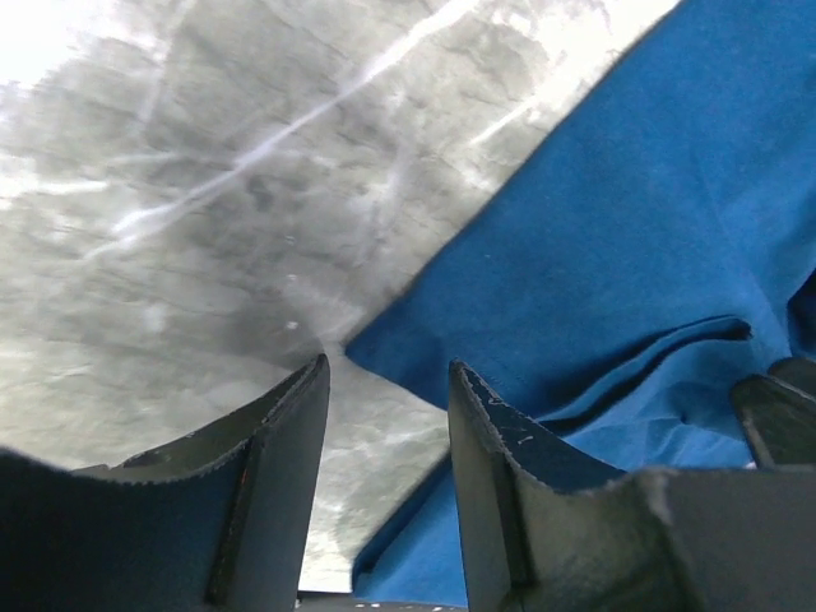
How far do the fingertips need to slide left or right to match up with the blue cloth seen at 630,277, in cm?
right 7.7
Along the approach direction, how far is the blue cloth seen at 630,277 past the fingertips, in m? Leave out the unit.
0.029
